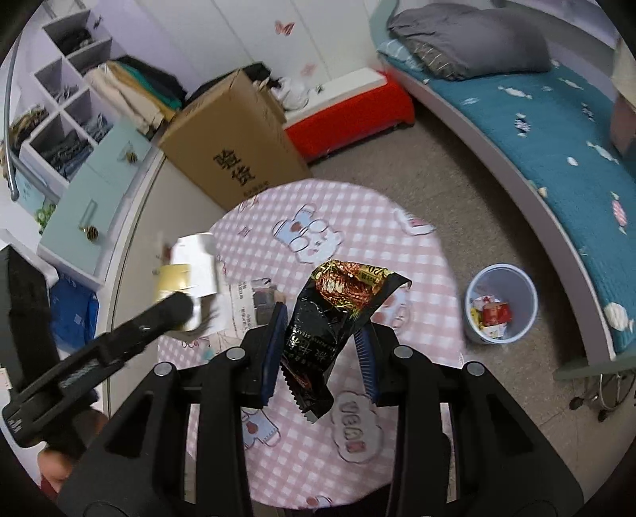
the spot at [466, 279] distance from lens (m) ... 0.874
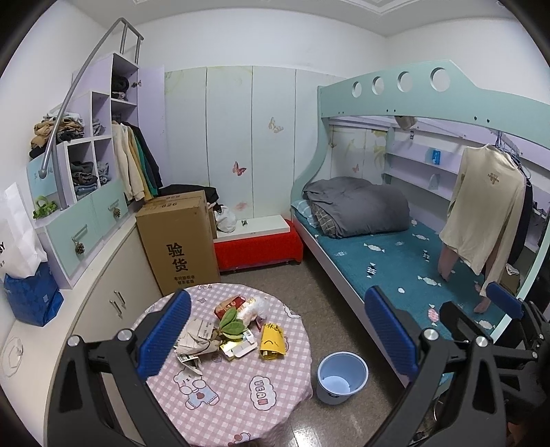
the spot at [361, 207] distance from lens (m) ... 1.561
